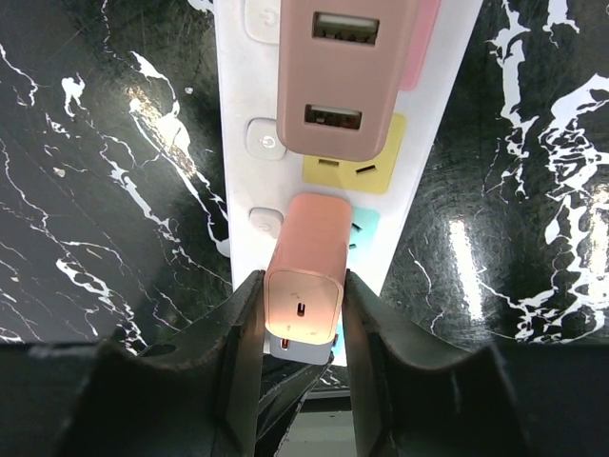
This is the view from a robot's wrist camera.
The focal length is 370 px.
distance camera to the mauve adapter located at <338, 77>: 0.076m
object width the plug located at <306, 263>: 0.026m
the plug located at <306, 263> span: 0.057m
